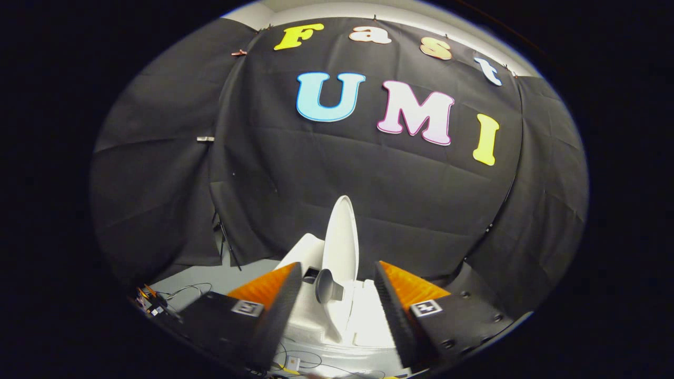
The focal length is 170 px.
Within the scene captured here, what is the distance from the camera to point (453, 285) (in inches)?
35.08

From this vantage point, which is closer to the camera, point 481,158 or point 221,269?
point 481,158

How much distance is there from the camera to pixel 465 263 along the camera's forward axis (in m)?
0.92

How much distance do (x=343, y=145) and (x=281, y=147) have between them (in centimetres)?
30.5

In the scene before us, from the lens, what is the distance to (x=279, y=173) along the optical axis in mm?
829

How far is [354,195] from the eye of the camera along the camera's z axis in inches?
32.28

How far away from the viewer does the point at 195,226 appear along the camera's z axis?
730 mm

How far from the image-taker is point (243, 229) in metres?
0.92

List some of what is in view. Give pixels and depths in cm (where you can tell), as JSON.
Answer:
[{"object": "small grey round knob", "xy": [325, 286]}, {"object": "white tank", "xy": [308, 251], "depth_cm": 50.3}, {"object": "floor", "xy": [193, 293]}]

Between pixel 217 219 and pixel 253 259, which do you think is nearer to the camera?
pixel 217 219

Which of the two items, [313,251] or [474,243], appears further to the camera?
[474,243]

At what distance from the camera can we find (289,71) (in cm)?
63.9

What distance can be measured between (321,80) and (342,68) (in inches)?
5.01

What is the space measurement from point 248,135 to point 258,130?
0.07 meters

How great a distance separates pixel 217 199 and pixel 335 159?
71.0cm

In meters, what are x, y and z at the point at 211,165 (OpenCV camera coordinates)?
(-0.716, -0.197, 0.744)

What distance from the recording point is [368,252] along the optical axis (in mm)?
916

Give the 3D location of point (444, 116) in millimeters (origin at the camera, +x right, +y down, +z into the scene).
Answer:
(493, -442, 631)
